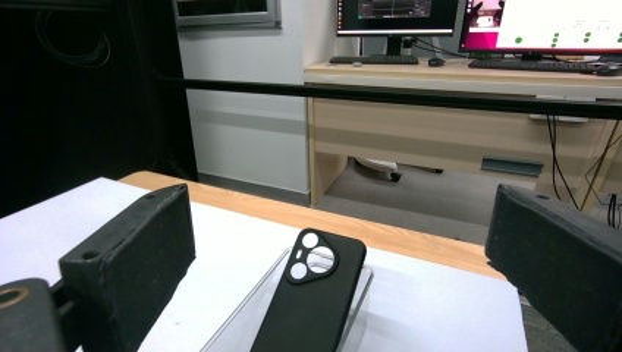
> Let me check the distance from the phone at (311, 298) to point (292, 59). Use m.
1.34 metres
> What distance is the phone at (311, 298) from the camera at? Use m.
0.31 metres
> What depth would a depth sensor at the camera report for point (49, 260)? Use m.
0.46 metres
